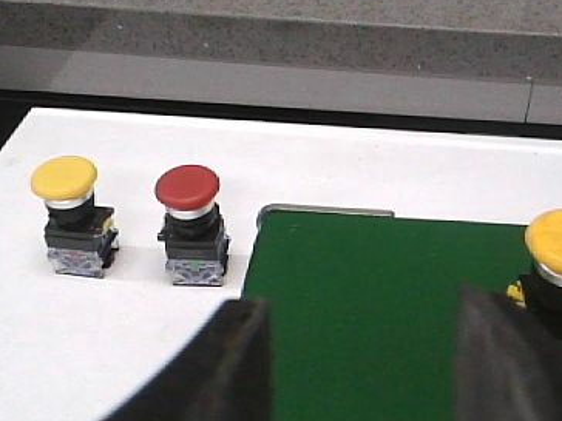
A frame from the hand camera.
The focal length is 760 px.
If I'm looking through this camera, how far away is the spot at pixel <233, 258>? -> ~525 millimeters
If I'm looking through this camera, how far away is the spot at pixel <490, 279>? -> ~401 millimeters
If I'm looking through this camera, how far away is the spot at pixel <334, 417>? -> ~347 millimeters
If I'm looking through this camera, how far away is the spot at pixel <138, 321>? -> ~488 millimeters
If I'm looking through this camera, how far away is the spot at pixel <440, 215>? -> ~544 millimeters
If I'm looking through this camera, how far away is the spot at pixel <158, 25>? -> ~600 millimeters
